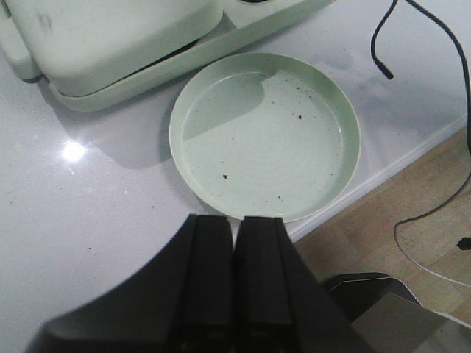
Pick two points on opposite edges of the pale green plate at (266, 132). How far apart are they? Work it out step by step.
Actual span ≈ 18.6 cm
Opposite edges: (170, 130), (359, 142)
Apparent span = √((359 - 170)² + (142 - 130)²) = 189 px
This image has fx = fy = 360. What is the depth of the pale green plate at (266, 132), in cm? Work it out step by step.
Depth = focal length × actual span / apparent span = 360 × 18.6 / 189 = 35.4 cm
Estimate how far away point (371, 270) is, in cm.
105.8
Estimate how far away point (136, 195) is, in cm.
34.2
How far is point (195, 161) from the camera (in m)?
0.355
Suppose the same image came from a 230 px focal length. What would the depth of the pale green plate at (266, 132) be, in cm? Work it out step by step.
Depth = focal length × actual span / apparent span = 230 × 18.6 / 189 = 22.6 cm
